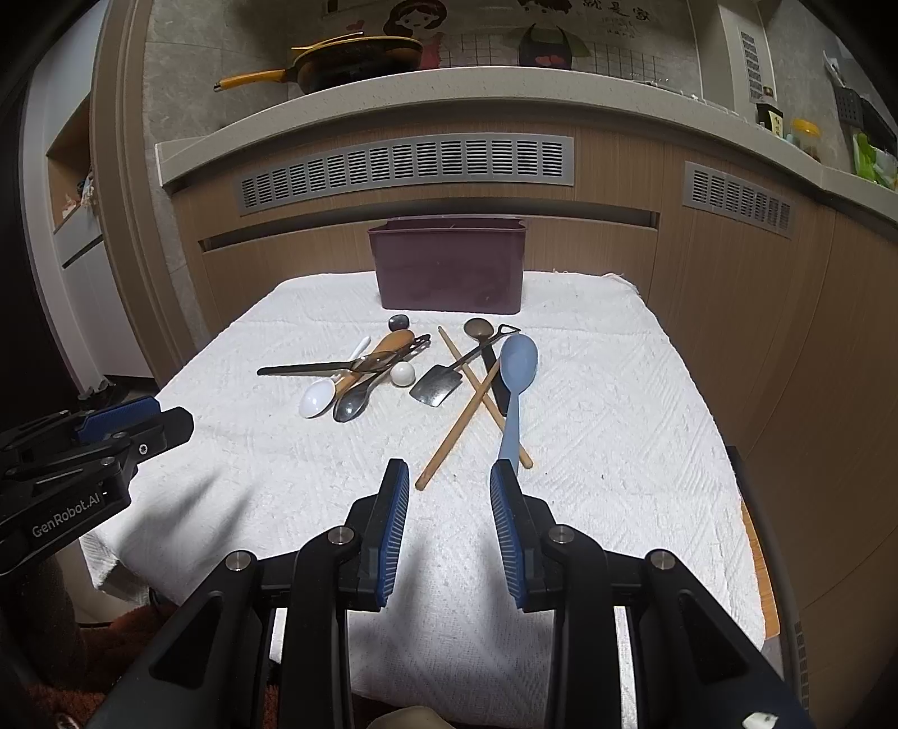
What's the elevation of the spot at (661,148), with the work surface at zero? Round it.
0.23 m

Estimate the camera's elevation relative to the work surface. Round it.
0.18 m

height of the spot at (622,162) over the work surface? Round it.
0.19 m

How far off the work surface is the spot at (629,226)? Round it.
0.09 m

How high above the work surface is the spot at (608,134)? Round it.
0.24 m

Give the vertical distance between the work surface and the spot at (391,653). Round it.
0.00 m

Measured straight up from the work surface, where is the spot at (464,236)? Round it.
0.09 m

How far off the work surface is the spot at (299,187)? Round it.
0.17 m

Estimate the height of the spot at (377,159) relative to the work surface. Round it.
0.20 m

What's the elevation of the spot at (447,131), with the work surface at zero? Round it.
0.23 m

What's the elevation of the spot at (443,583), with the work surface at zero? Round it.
0.00 m

